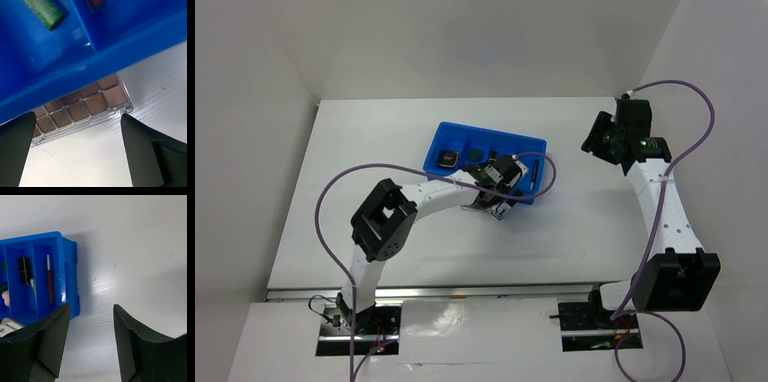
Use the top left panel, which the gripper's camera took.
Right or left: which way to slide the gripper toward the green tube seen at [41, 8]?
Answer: Left
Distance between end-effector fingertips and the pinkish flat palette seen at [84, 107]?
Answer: 23 millimetres
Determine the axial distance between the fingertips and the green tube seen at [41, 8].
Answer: 49 millimetres
